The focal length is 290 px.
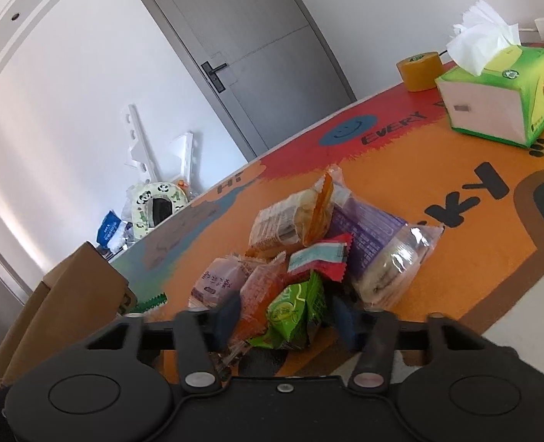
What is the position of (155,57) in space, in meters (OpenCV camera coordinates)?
(-0.762, -1.054, 1.522)

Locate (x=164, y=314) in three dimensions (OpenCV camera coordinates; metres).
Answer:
(-0.111, 0.094, 0.268)

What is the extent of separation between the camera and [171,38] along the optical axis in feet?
4.871

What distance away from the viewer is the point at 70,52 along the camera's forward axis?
4.470ft

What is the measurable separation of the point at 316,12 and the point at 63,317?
188.2 cm

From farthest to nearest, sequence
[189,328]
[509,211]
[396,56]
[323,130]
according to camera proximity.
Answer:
1. [396,56]
2. [323,130]
3. [509,211]
4. [189,328]

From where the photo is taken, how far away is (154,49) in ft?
4.915

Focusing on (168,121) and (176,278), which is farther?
(168,121)

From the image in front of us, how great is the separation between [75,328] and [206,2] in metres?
1.933

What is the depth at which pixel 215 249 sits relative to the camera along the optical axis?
0.321 metres

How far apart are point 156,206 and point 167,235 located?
1341mm

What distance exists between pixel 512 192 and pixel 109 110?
6.812 ft

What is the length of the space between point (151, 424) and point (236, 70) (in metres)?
1.906

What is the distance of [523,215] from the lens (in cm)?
12.7

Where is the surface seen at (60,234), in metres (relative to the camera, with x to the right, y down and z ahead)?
(-1.792, 0.098, 1.932)

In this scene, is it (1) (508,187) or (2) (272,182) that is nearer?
(1) (508,187)

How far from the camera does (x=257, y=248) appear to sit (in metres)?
0.225

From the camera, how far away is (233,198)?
42.2 cm

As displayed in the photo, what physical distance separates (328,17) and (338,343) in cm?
173.4

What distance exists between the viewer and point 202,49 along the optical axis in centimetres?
155.4

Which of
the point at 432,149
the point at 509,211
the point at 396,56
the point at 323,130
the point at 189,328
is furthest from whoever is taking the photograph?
the point at 396,56

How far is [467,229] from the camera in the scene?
15.0 cm
